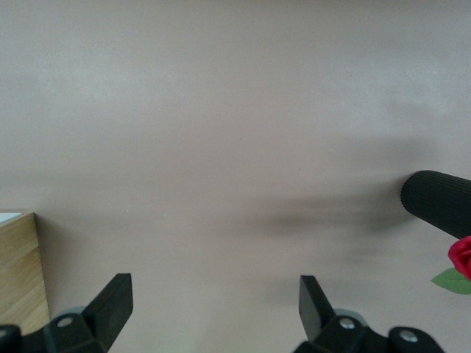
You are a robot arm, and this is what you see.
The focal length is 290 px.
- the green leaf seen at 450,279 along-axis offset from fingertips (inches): 9.0
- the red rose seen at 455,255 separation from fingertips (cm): 22.2
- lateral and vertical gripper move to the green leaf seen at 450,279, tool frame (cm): right by 32.1, then down by 11.5
